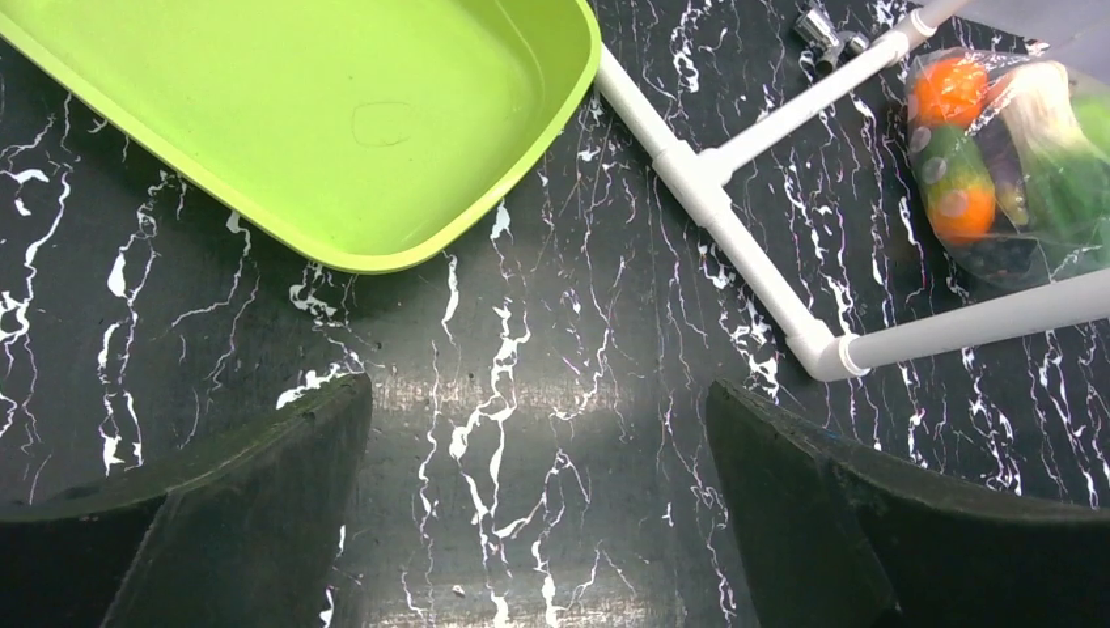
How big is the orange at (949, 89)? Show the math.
Real size ≈ 6.6 cm
Edges: (947, 123), (952, 59)
Size in pixels = √((952 − 947)² + (123 − 59)²) = 64 px
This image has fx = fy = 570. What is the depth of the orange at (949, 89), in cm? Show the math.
Depth = focal length × real size / size in pixels = 570 × 6.6 / 64 = 58.8 cm
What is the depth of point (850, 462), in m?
0.088
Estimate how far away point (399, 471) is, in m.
0.354
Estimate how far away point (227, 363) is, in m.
0.339
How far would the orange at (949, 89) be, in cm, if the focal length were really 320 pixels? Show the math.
Depth = focal length × real size / size in pixels = 320 × 6.6 / 64 = 33.0 cm
